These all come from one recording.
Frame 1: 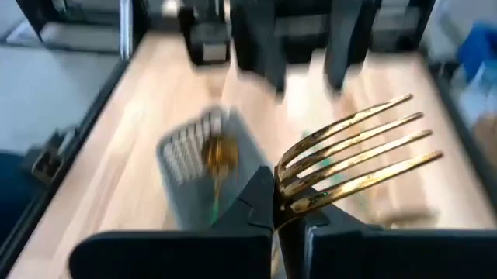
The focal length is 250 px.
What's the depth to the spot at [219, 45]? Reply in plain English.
Maybe 216 mm.
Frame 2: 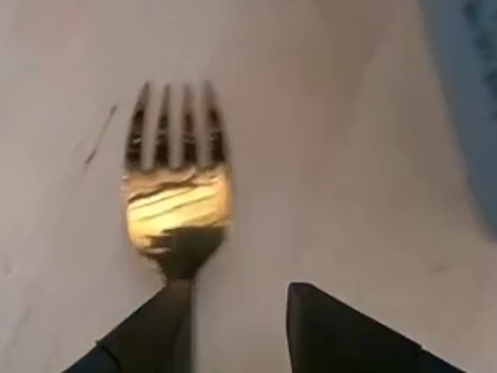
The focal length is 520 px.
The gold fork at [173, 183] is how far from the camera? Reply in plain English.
Estimated at 132 mm.
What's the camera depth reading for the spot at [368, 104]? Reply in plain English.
It's about 170 mm away.
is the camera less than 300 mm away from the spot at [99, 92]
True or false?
true
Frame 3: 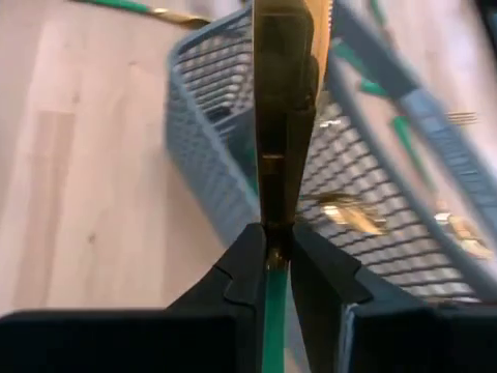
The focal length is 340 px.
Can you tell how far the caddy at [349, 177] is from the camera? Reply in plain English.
Roughly 251 mm.
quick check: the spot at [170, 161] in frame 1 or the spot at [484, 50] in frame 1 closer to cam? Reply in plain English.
The spot at [170, 161] in frame 1 is closest.
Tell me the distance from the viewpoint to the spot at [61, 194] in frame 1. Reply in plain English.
Maybe 407 mm.
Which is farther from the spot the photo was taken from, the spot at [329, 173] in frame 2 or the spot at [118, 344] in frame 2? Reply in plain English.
I think the spot at [329, 173] in frame 2.
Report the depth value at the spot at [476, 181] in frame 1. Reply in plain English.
Approximately 435 mm.
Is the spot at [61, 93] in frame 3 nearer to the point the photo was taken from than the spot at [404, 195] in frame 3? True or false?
false
